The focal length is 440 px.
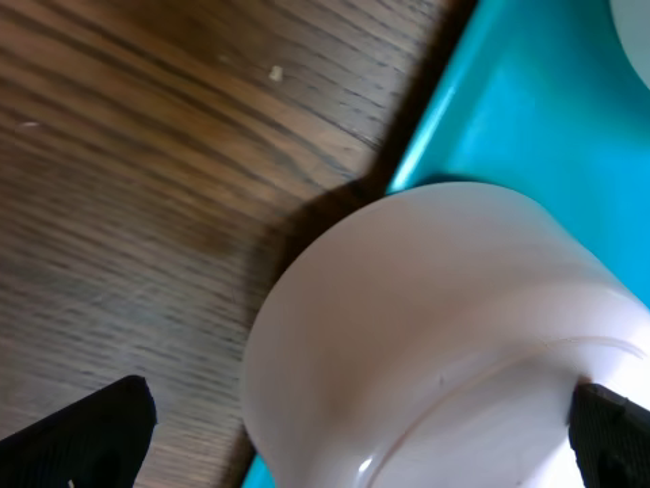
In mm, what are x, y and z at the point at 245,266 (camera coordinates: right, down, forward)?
(-23, 7, 134)

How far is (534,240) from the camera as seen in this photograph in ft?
0.31

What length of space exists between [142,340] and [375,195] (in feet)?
0.27

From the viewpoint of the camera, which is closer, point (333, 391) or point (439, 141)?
point (333, 391)

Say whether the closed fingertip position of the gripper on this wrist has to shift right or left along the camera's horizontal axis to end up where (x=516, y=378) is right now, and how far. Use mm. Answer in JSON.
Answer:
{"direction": "right", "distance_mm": 28}

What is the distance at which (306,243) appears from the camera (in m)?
0.13

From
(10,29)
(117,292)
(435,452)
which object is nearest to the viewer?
(435,452)

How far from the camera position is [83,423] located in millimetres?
76

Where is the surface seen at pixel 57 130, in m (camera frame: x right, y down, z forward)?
(-0.067, -0.029, 0.117)

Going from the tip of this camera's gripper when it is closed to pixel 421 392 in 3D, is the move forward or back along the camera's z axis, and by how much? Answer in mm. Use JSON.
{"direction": "back", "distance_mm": 19}

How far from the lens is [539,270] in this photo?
0.08m

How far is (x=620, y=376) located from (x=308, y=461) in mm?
67

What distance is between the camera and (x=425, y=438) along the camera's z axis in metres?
0.08

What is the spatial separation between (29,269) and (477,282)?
12.0 centimetres

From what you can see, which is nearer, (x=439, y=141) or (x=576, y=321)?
(x=576, y=321)

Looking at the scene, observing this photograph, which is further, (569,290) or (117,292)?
(117,292)

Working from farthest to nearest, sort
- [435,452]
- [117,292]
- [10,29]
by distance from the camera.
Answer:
[117,292]
[10,29]
[435,452]

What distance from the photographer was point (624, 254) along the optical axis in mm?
142

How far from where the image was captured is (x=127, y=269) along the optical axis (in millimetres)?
131

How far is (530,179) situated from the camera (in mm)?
130

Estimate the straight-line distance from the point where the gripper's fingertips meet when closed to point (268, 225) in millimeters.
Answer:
58

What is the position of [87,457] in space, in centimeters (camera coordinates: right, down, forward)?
(-4.0, 3.6, 7.8)

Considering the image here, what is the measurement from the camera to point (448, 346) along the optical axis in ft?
0.25

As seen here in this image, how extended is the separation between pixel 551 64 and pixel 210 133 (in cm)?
9.7

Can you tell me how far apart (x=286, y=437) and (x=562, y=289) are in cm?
6.4

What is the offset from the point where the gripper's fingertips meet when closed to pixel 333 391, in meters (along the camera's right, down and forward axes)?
(-0.006, -0.006, -0.012)

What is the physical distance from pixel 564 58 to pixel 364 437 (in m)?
0.11
